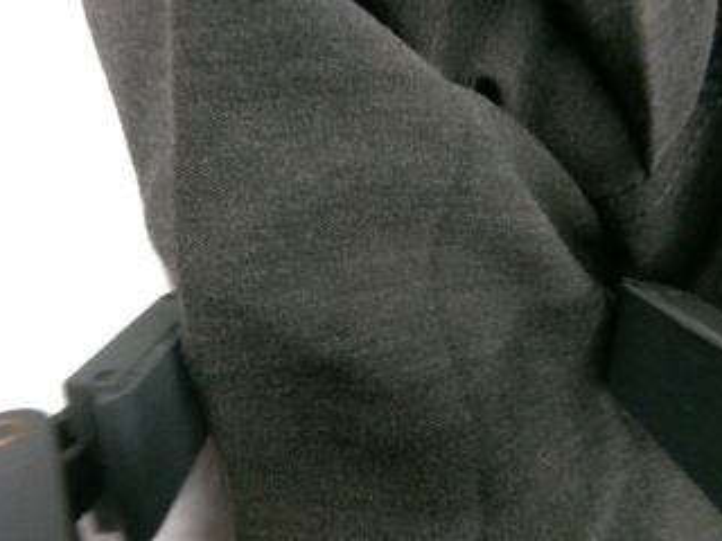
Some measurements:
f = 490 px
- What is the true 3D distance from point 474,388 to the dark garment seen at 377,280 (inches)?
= 1.0
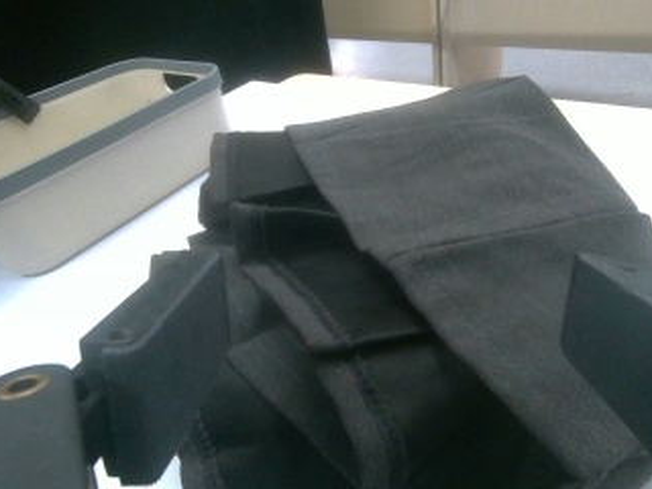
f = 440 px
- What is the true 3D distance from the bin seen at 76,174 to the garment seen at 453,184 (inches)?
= 12.6
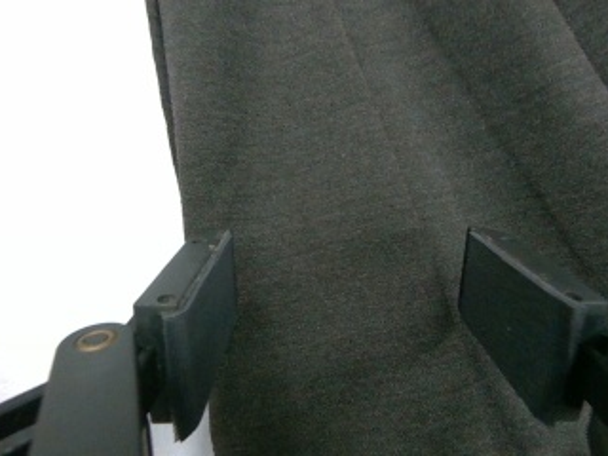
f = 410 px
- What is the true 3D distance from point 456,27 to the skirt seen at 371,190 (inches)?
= 3.3
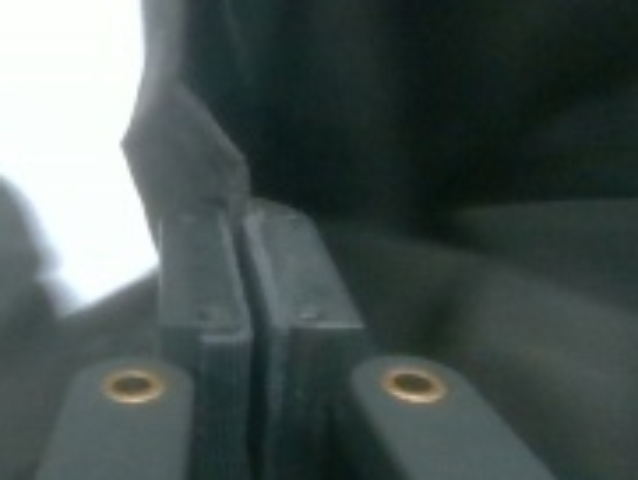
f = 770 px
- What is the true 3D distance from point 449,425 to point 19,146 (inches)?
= 10.3
